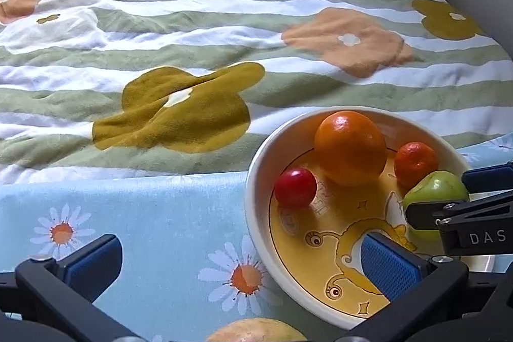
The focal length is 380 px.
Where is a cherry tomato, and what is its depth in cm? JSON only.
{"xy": [296, 185], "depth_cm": 27.0}
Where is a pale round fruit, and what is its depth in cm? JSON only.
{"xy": [253, 330], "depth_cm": 17.7}
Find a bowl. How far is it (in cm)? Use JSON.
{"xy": [307, 249], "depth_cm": 26.4}
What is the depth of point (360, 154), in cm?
27.2
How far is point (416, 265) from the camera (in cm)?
9.9
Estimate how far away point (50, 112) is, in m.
0.620
